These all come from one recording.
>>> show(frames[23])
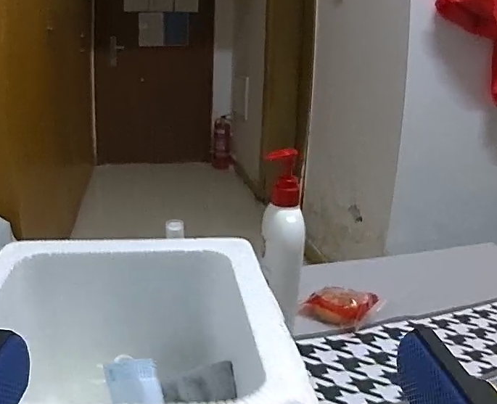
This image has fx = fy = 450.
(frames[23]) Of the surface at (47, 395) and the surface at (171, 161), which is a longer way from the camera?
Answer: the surface at (171, 161)
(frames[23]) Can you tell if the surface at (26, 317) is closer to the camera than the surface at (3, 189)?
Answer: yes
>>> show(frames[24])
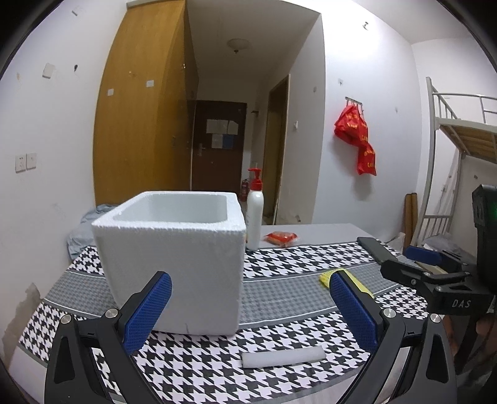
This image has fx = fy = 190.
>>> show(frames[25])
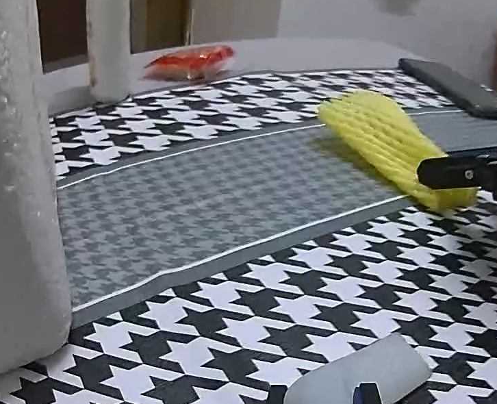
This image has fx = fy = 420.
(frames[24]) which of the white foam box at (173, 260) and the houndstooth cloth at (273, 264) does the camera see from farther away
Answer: the houndstooth cloth
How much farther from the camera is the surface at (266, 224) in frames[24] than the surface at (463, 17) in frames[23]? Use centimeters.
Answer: 146.1 cm
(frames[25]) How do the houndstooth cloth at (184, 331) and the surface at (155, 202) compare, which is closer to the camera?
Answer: the houndstooth cloth at (184, 331)
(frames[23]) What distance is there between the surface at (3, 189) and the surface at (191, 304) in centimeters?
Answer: approx. 124.6 cm
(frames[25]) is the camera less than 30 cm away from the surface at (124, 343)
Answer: yes
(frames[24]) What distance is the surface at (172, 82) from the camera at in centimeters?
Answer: approx. 134.4 cm
